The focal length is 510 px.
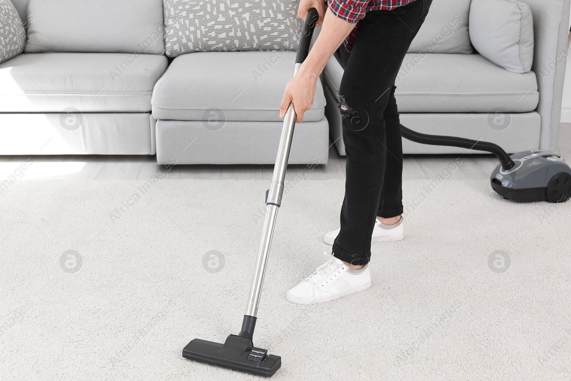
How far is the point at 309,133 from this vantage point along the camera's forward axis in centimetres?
223

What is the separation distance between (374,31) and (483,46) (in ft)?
5.38

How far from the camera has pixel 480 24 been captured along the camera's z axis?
8.36ft

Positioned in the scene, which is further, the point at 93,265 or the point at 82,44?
the point at 82,44

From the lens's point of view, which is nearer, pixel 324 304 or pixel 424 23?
pixel 324 304

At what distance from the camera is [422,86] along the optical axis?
229cm

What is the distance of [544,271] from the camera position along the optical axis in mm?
1553

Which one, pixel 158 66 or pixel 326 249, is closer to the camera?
pixel 326 249

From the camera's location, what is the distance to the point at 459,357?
1183mm

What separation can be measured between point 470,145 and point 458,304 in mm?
783

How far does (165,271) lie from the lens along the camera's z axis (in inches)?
59.9

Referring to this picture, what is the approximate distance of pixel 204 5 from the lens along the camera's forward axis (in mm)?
2627

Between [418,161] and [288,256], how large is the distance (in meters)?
1.10

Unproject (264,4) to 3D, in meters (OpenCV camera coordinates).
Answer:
(-0.11, -0.97, 2.64)

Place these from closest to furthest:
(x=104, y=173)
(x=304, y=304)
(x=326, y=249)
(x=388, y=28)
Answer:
1. (x=388, y=28)
2. (x=304, y=304)
3. (x=326, y=249)
4. (x=104, y=173)

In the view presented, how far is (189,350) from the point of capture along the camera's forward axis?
1.15 meters

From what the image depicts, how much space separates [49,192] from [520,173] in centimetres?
187

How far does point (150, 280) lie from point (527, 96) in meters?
1.87

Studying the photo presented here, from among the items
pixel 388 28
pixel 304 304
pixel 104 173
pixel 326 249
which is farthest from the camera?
pixel 104 173

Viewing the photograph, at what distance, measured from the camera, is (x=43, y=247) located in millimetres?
1645

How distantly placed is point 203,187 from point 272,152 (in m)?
0.36

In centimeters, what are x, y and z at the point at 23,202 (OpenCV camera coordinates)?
(-101, 5, 196)

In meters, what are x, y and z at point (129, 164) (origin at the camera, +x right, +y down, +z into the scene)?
(-0.73, -0.12, 2.37)
